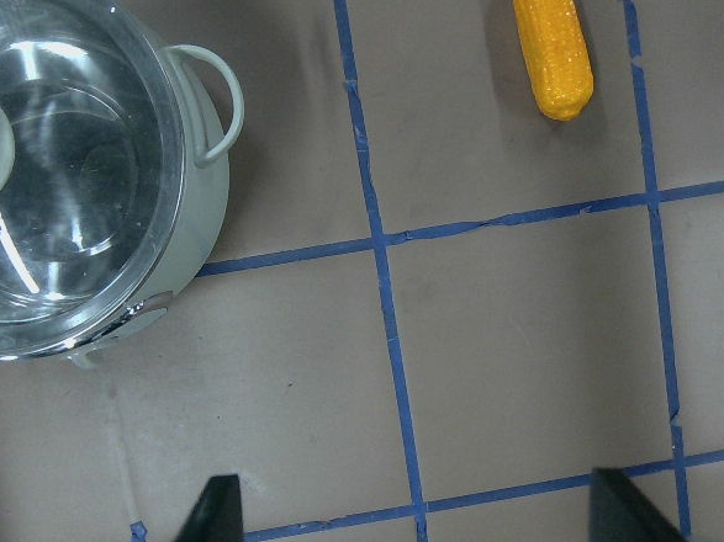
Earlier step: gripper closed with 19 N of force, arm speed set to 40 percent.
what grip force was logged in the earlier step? 19 N
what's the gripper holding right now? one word Nothing
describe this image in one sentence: A wrist camera view looks down on a blue-taped surface with a lidded pot on the left and a yellow corn-like object at the top right.
Between the corn at <551, 46> and the pot at <84, 168>, how far is it? Tell me briefly. I get 36.1 centimetres.
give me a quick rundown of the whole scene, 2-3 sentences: A light-colored pot with a clear lid sits at the upper left, and a yellow corn-like item lies near the top right. The surface is grayish-tan and marked into a grid with blue tape. Dark gripper tips show at the bottom edge with nothing between them.
